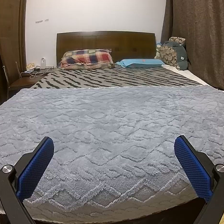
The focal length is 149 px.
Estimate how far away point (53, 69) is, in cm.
187.6
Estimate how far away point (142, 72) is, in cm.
157.6
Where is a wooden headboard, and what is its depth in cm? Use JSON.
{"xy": [104, 42], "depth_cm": 202.9}
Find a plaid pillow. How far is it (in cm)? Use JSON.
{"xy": [88, 58], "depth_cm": 171.9}
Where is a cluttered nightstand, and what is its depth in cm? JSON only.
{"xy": [31, 73], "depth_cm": 172.4}
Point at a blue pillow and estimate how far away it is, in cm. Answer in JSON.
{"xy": [138, 62], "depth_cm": 179.0}
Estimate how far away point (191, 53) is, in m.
1.537
